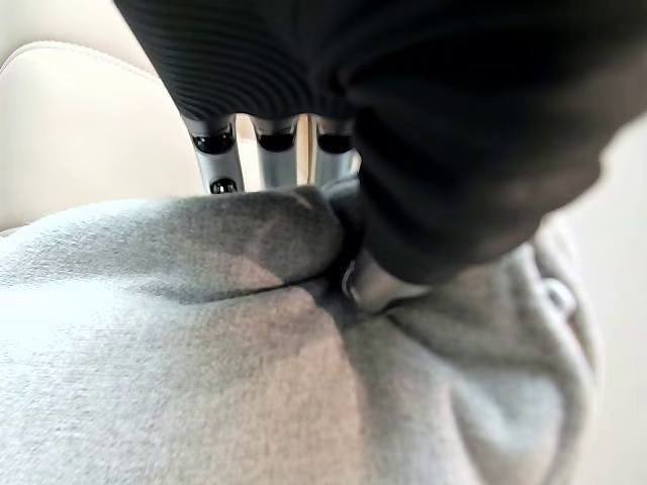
Operator: Less than 3cm between the lens and pixel <407, 191>? Answer yes or no.
Robot: No.
Operator: Calculate the distance from pixel <197, 349> to pixel <486, 333>. Round it.
Robot: 8cm or so.
Operator: Nearer to camera: pixel <292, 153>, or pixel <240, 52>?
Robot: Pixel <240, 52> is nearer.
Operator: Would you say pixel <37, 165> or pixel <414, 444> is farther from the camera?
Robot: Looks like pixel <37, 165>.
Operator: Give the depth of pixel <197, 349> relative to the camera. Round it.
Robot: Close to 8cm.
Operator: Give the depth of pixel <486, 333> relative to the camera. Round it.
Robot: It's 9cm away.
